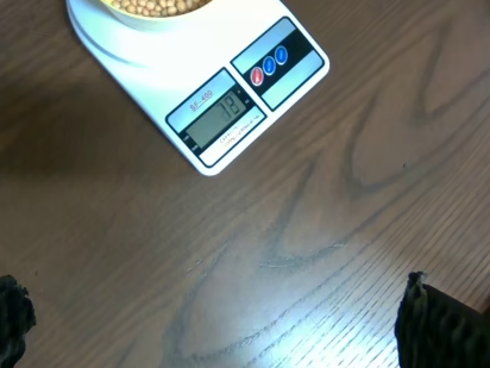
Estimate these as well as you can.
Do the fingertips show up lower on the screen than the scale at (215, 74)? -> Yes.
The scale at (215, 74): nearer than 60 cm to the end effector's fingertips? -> Yes.
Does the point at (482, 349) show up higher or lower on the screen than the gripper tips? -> Lower.
